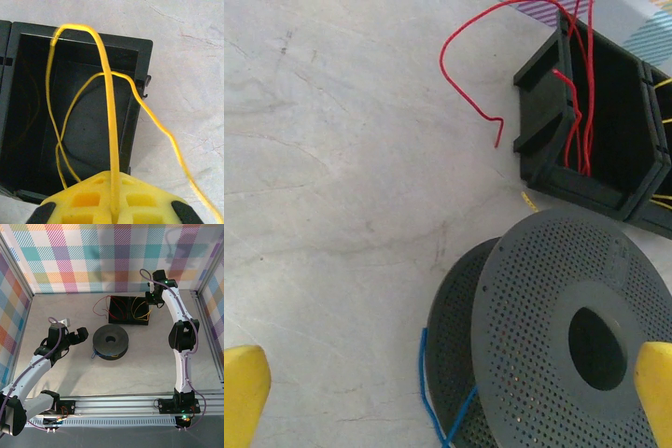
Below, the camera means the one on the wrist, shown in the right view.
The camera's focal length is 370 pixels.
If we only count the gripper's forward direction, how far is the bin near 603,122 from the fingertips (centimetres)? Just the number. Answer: 36.0
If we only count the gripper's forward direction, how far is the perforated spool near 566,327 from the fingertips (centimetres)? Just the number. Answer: 11.5
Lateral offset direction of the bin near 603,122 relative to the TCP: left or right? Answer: right
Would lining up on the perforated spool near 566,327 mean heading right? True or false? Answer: true
